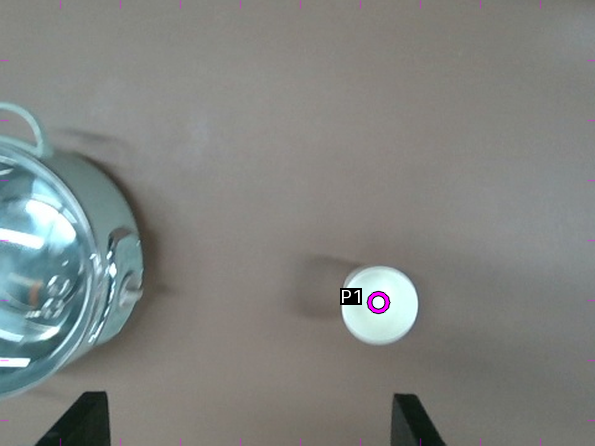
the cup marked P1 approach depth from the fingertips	32.3 cm
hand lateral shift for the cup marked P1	Right 11.0 cm
